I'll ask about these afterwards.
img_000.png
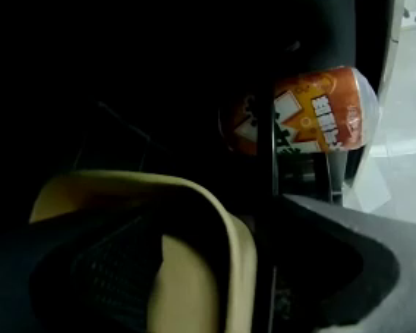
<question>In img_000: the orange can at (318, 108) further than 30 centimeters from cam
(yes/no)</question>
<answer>No</answer>
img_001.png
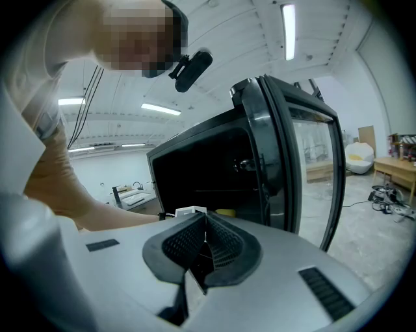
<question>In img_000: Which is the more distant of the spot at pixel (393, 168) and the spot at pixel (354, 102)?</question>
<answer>The spot at pixel (393, 168)</answer>
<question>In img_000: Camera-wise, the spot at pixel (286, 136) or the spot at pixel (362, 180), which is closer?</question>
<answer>The spot at pixel (286, 136)</answer>
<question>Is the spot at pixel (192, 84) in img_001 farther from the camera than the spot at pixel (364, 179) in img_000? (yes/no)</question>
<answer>Yes</answer>
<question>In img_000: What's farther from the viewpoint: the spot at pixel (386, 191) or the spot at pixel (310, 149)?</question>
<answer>The spot at pixel (386, 191)</answer>
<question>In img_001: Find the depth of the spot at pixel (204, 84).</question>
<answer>212.3 centimeters</answer>
